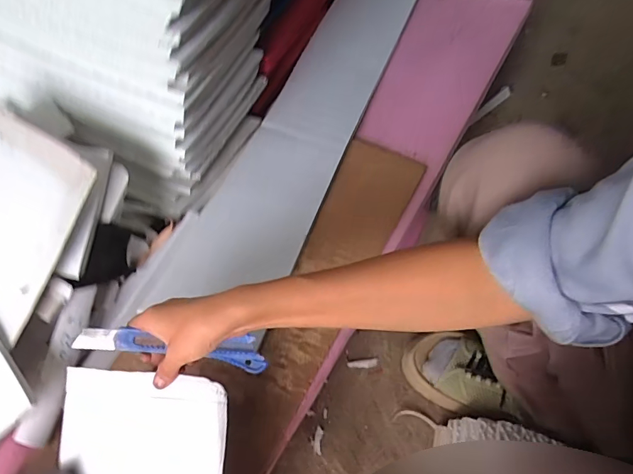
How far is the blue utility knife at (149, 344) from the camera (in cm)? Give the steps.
Opposite edges: (77, 336), (268, 363)
Real size across the line of sight ≈ 16.9 cm
Size in pixels = sqrt((268 - 77)^2 + (363 - 336)^2) = 193 px
Focal length ≈ 450 px
Distance from the camera = focal length * real size / size in pixels = 450 * 16.9 / 193 = 39.4 cm
